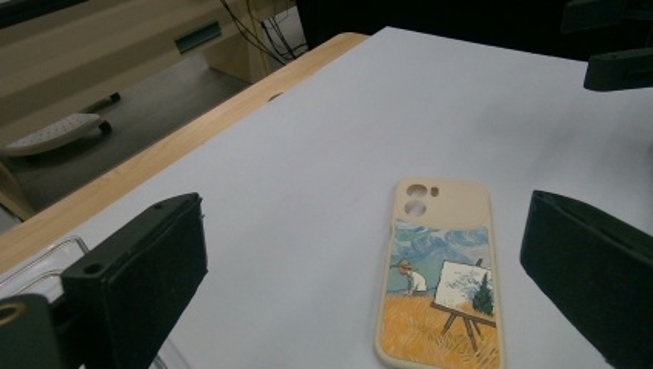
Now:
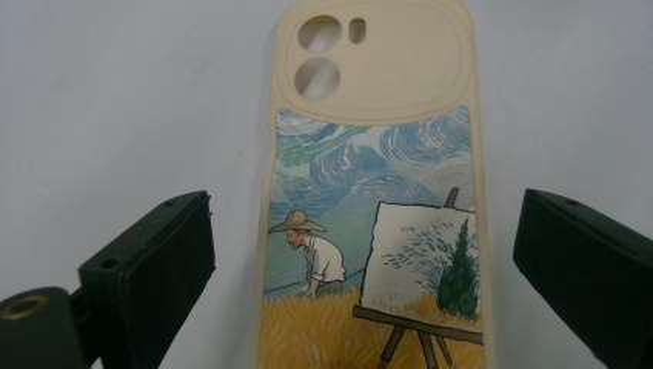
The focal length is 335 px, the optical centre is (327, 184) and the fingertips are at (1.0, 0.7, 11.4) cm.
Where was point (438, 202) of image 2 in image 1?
[472, 263]
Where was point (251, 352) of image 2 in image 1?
[379, 317]
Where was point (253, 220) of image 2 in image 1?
[380, 263]
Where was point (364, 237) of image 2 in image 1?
[436, 274]
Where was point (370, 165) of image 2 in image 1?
[440, 245]
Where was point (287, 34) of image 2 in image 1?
[401, 190]
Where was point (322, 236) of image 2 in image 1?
[416, 271]
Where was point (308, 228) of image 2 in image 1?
[409, 267]
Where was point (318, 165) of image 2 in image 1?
[415, 242]
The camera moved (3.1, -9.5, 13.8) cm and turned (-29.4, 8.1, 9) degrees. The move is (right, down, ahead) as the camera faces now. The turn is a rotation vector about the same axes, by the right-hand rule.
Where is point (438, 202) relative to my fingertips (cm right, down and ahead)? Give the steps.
In image 1: (472, 263)
Lens distortion: small
Without the rotation = (472, 263) rotated by (29.4, -8.1, -9) degrees = (418, 68)
Parallax in y = 68 - 202 = -134 px
Pixels from centre = 68 - 184 = -116 px
Depth = (focal length * move down - pixels from centre * move ahead) / parallax = (335 * (-9.5) - (-116) * 13.8) / (-134) = (-3182.5 - (-1600.8)) / (-134) = -1581.7 / (-134) = 11.8 cm
Right of the camera = (x - centre x) * depth / focal length = (438 - 327) * 11.8 / 335 = 3.9 cm
Down from the camera = (y - centre y) * depth / focal length = (202 - 184) * 11.8 / 335 = 0.6 cm
Offset = (right, down, depth) - fingertips = (3.9, 0.6, 11.8) - (1.0, 0.7, 11.4) = (2.9, -0.1, 0.4) cm
Between the fingers? maybe
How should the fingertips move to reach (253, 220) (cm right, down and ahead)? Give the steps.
In image 1: (380, 263)
Lens distortion: small
Without the rotation = (380, 263) rotated by (29.4, -8.1, -9) degrees = (330, 82)
Parallax in y = 82 - 220 = -138 px
Pixels from centre = 82 - 184 = -102 px
Depth = (focal length * move down - pixels from centre * move ahead) / parallax = (335 * (-9.5) - (-102) * 13.8) / (-138) = (-3182.5 - (-1407.6)) / (-138) = -1774.9 / (-138) = 12.9 cm
Right of the camera = (x - centre x) * depth / focal length = (253 - 327) * 12.9 / 335 = -2.8 cm
Down from the camera = (y - centre y) * depth / focal length = (220 - 184) * 12.9 / 335 = 1.4 cm
Offset = (right, down, depth) - fingertips = (-2.8, 1.4, 12.9) - (1.0, 0.7, 11.4) = (-3.8, 0.7, 1.5) cm
Between the fingers? maybe
